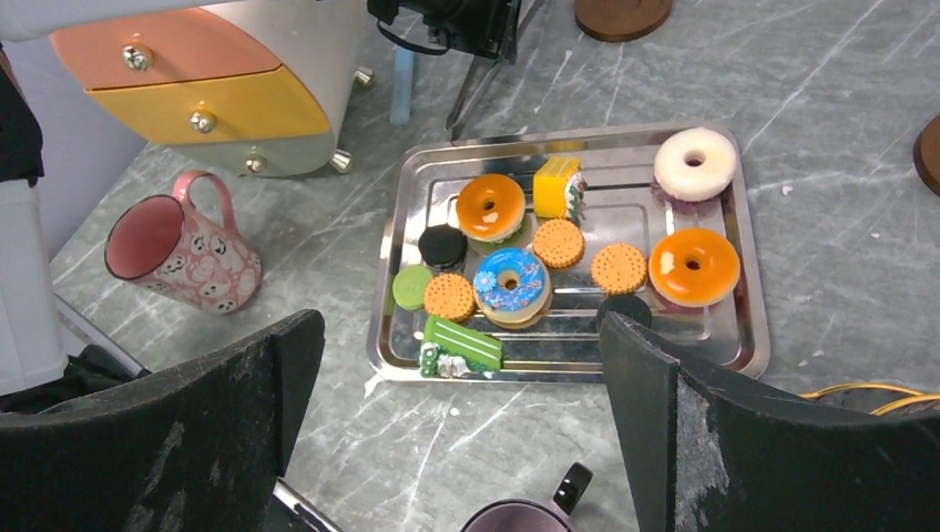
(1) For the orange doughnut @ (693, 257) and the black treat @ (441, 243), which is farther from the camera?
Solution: The black treat.
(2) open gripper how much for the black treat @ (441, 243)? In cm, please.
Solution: Maybe 4.8 centimetres.
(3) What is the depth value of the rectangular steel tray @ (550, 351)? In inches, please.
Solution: 16.8 inches.
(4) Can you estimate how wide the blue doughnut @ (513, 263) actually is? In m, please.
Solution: I'd say 0.063 metres.
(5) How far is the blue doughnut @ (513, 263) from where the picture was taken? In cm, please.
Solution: Roughly 43.4 centimetres from the viewpoint.
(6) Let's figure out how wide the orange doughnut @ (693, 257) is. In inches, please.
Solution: 2.7 inches
